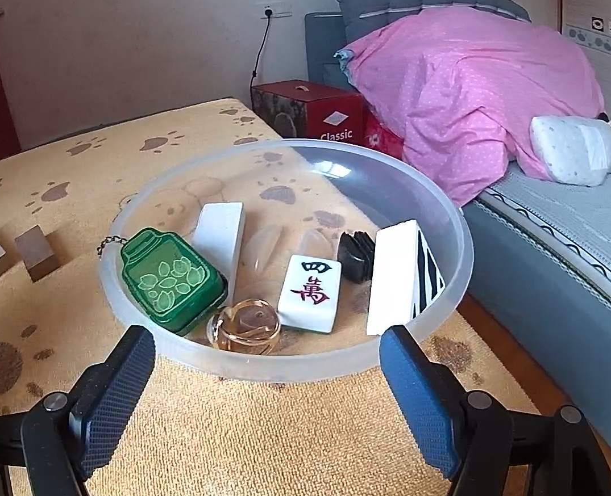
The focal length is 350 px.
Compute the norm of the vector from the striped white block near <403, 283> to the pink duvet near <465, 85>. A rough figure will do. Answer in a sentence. From the striped white block near <403, 283> to the pink duvet near <465, 85> it is 103 cm.
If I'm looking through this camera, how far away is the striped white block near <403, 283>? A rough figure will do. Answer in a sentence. Relative to the camera, the striped white block near <403, 283> sits at a depth of 17 cm.
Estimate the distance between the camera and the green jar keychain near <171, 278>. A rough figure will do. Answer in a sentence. The z-distance from the camera to the green jar keychain near <171, 278> is 17 cm.
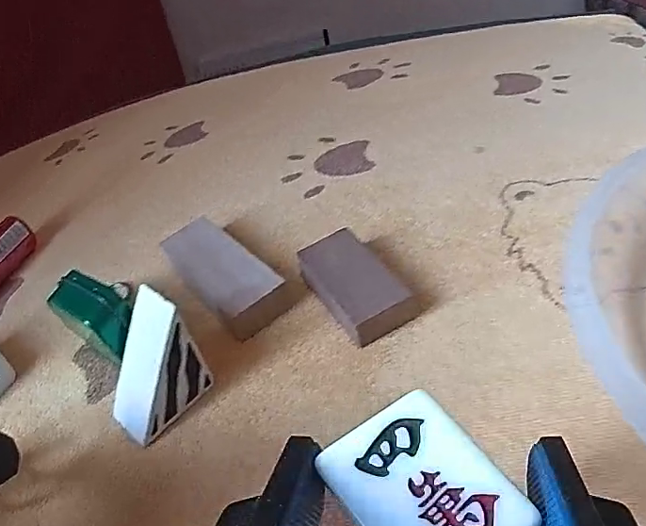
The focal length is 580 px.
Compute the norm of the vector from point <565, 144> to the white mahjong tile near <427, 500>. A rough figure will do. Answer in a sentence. From point <565, 144> to the white mahjong tile near <427, 500> it is 27 cm.
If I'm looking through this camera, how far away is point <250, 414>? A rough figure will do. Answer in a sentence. Relative to the camera, point <250, 414> sits at a depth of 22 cm.
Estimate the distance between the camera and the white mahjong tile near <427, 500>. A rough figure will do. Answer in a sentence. The z-distance from the camera to the white mahjong tile near <427, 500> is 10 cm.
